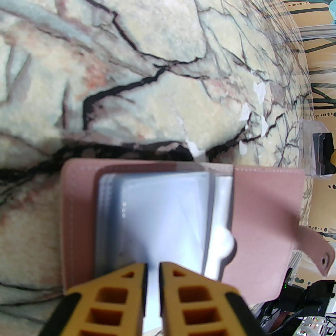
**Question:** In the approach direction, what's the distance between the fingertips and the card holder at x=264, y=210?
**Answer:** ~3.1 centimetres

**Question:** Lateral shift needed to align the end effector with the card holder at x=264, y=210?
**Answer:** 7.6 centimetres to the right

